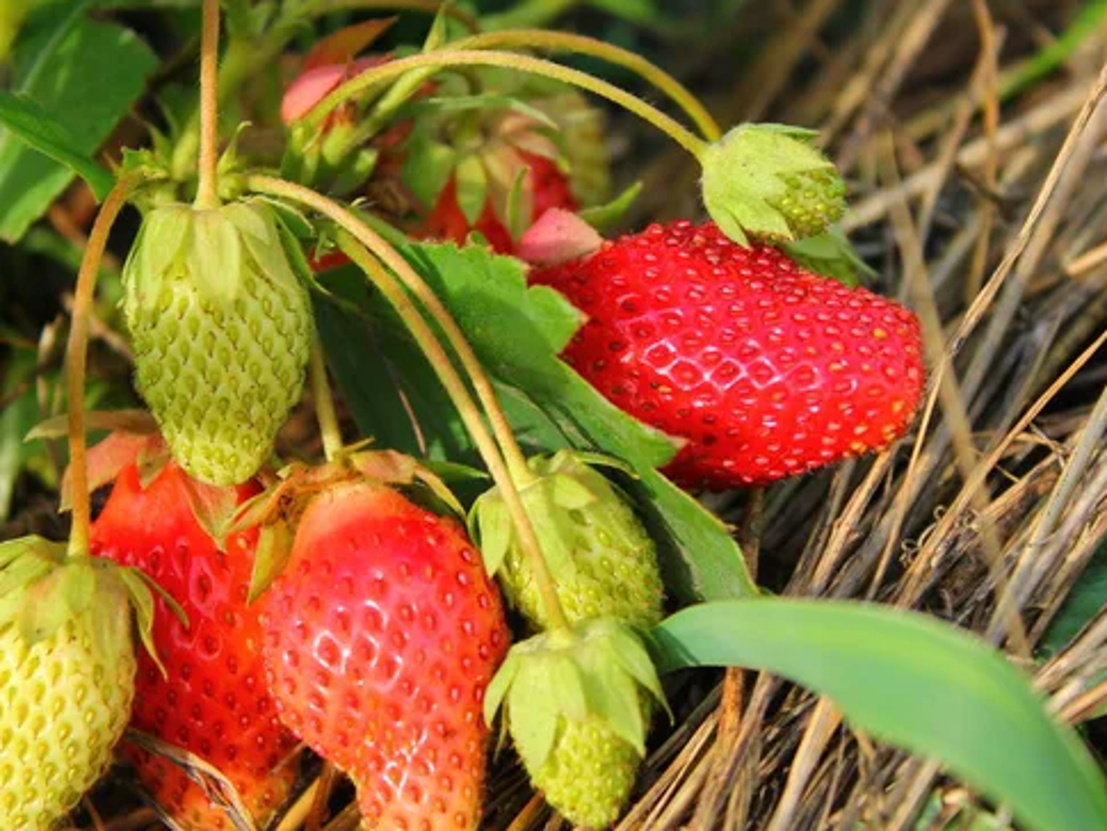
Could you estimate how far the curved green stem near (439, 359) is from the camera? Give it in m. Use a full sentence.
From the lens, the curved green stem near (439, 359) is about 0.197 meters away.
need distance the unripe green strawberry near (217, 334) to the green leaf near (523, 391)
Give it in m. Use a full sentence.
The unripe green strawberry near (217, 334) and the green leaf near (523, 391) sit about 0.029 meters from each other.
Find the distance between the ripe red strawberry near (742, 355) and the camera. Give it in m. Use a full sentence.
Judging by eye, the ripe red strawberry near (742, 355) is 0.203 meters from the camera.
Quick one: depth of the green sepal near (574, 688)? Give it in m. Use a full sentence.
The green sepal near (574, 688) sits 0.185 meters from the camera.
Between the curved green stem near (439, 359) and the green sepal near (574, 688), how far is it? Give it in m. Use a full sentence.
The direct distance between the green sepal near (574, 688) and the curved green stem near (439, 359) works out to 0.032 meters.
How far does the camera sit from the green leaf near (523, 391)? Give it in m. Use a full sentence.
In camera coordinates, the green leaf near (523, 391) has a depth of 0.206 meters.
